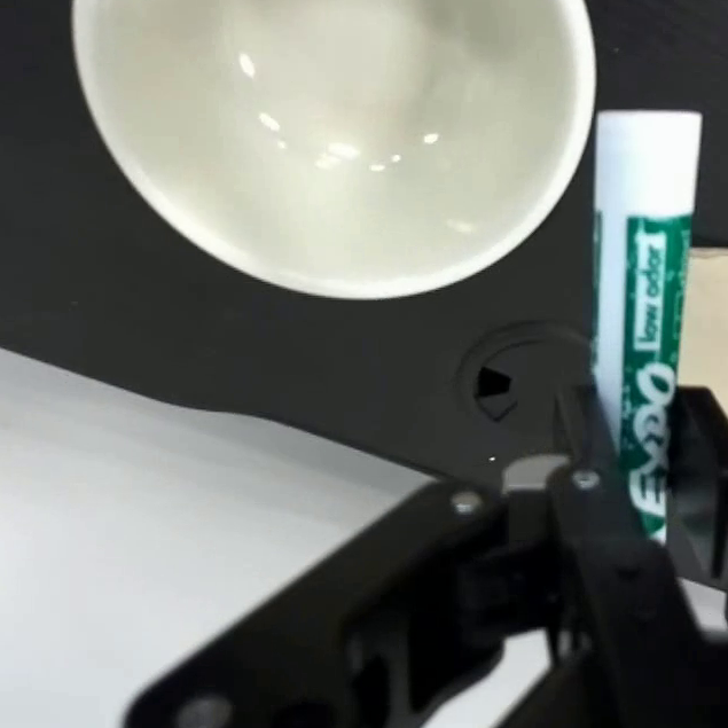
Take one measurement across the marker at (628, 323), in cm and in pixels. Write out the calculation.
True span ≈ 1.6 cm
Opposite edges: (594, 321), (680, 327)
Apparent span = √((680 − 594)² + (327 − 321)²) = 86 px
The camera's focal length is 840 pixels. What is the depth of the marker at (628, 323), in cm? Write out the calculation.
Depth = focal length × true span / apparent span = 840 × 1.6 / 86 = 15.6 cm
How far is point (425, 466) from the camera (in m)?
0.39
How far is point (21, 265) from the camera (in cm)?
31.4
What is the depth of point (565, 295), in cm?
32.7
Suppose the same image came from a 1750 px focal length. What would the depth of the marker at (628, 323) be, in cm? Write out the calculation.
Depth = focal length × true span / apparent span = 1750 × 1.6 / 86 = 32.6 cm
